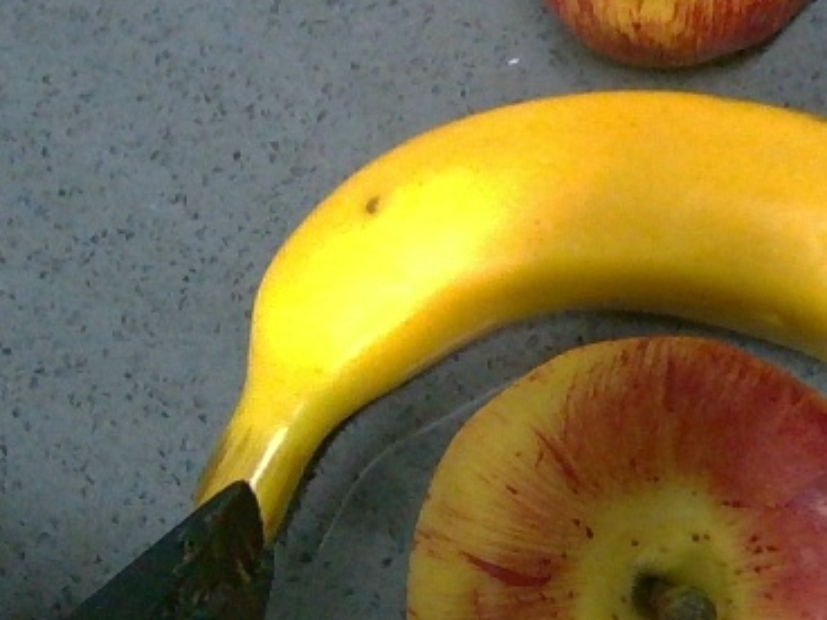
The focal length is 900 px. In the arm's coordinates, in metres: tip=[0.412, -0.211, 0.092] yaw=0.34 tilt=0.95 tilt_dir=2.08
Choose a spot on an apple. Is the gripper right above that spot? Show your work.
Apple: at (670, 605)
Going straight down, the gripper lands at: (625, 507)
Error right in the image ≈ 0.005 m
Error up in the image ≈ -0.011 m
Image right, in the arm's axes = (cos(yaw), sin(yaw)) = (cos(0.34), sin(0.34)) = (0.943, 0.333)
Image up, in the arm's axes = (-sin(yaw), cos(yaw)) = (-0.333, 0.943)
Move = error right × image right + error up × image up = 0.005 × (0.943, 0.333) + (-0.011) × (-0.333, 0.943) = (0.008, -0.009) m
New position = tip + move = (0.412, -0.211) + (0.008, -0.009) = (0.420, -0.220) m
Length of the move = √(0.008² + (-0.009)²) = 0.012 m
Lined up (within 0.02 m)? 0.012 < 0.02, so yes
